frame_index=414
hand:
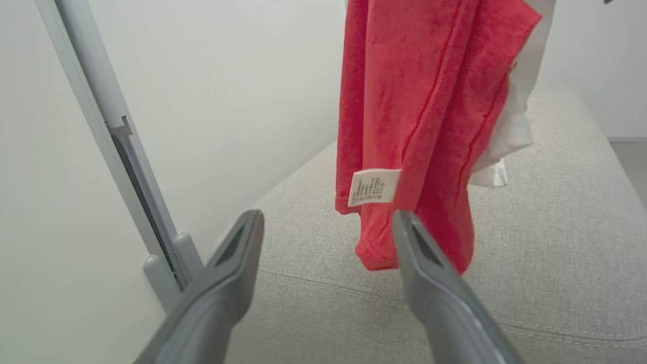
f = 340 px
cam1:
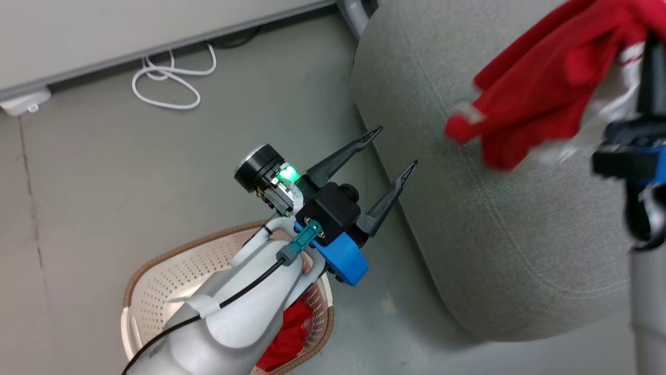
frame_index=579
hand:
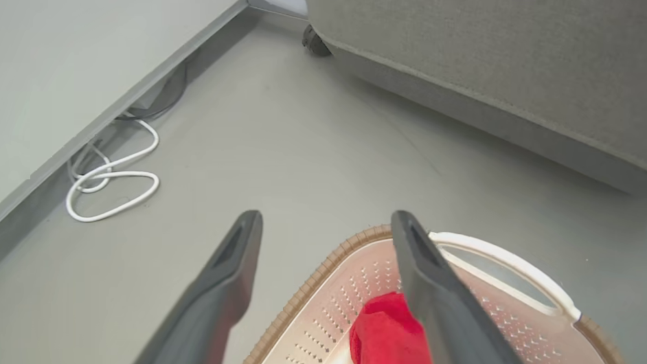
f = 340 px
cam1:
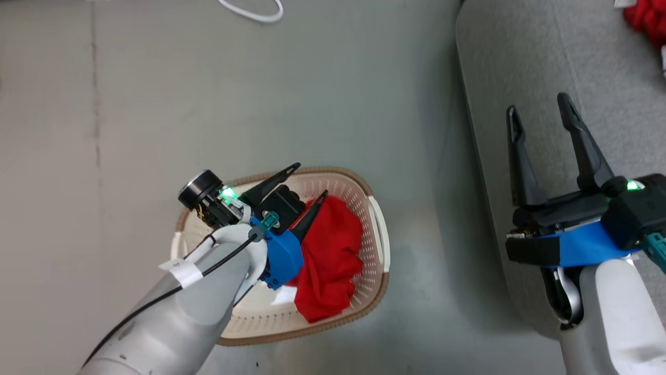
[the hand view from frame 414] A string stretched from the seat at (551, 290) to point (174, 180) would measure 673mm.
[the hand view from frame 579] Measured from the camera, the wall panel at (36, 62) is 441mm away.
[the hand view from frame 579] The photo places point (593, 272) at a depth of 364mm.
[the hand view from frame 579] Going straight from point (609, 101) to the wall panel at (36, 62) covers 647mm.
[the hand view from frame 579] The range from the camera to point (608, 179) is 355mm.
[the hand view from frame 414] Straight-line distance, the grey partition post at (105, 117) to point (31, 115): 112mm.
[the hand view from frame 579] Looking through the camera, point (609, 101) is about 279mm away.
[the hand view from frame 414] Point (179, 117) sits 713mm from the camera.
